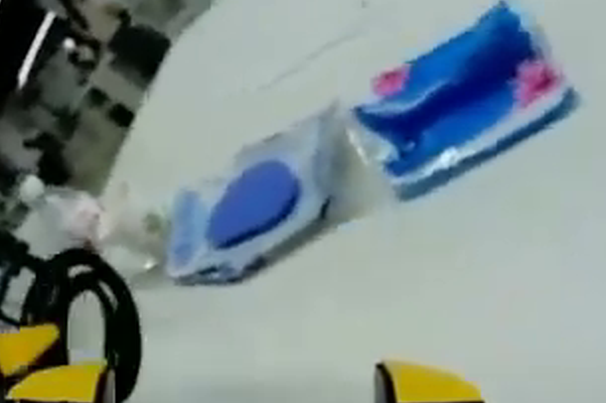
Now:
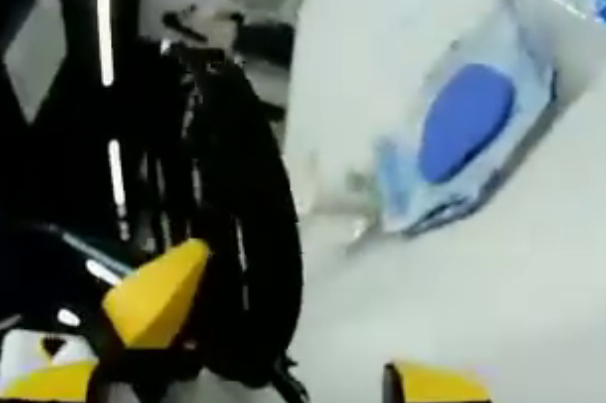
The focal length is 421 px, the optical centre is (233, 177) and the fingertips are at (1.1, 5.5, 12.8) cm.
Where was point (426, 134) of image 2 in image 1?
[221, 203]
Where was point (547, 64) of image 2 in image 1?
[324, 189]
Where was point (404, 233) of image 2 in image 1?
[180, 280]
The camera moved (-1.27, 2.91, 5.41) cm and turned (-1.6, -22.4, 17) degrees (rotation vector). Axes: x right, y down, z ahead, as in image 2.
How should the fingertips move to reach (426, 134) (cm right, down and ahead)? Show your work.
Match in image 1: (221, 203)
Lens distortion: too large to triangulate
Estimated depth: about 32.0 cm
Right of the camera: about 15.8 cm
Down from the camera: about -3.6 cm
From the fingertips = (right, down, depth) - fingertips = (15.8, -3.6, 32.0) - (1.1, 5.5, 12.8) = (14.7, -9.1, 19.2) cm
If I closed now, would that point be between the fingertips? no
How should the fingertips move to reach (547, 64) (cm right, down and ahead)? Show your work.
Match in image 1: (324, 189)
Lens distortion: too large to triangulate
Estimated depth: about 17.8 cm
Right of the camera: about 17.2 cm
Down from the camera: about -6.2 cm
From the fingertips = (right, down, depth) - fingertips = (17.2, -6.2, 17.8) - (1.1, 5.5, 12.8) = (16.1, -11.7, 5.0) cm
If I closed now, would that point be between the fingertips? no
